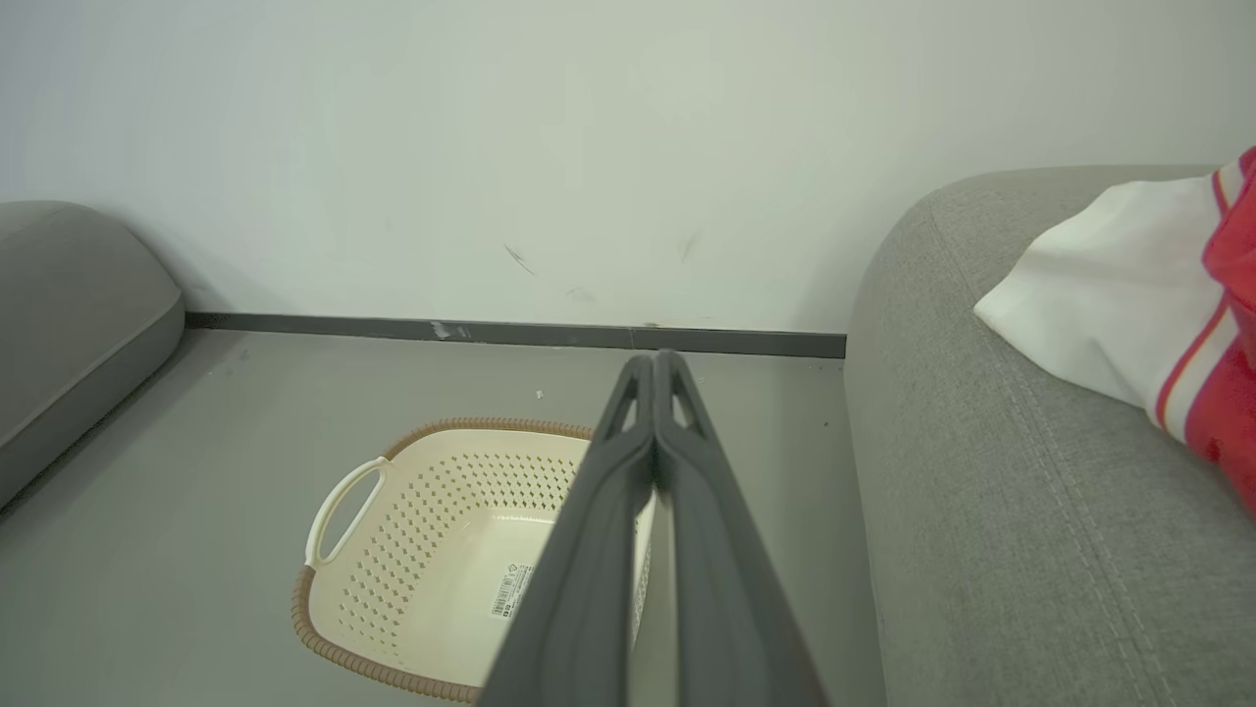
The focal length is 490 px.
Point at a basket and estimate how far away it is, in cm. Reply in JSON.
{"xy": [407, 597], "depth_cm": 49.6}
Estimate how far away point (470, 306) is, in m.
0.802
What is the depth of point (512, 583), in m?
0.517
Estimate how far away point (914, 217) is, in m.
0.394
